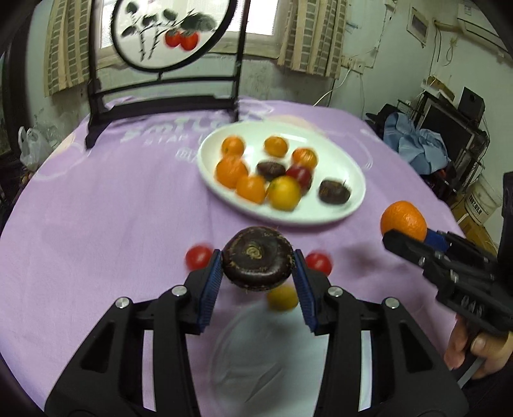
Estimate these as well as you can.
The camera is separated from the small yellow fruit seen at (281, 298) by 15.2 cm.
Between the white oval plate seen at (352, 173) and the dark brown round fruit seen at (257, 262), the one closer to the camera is the dark brown round fruit.
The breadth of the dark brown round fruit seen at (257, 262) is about 3.9 cm.
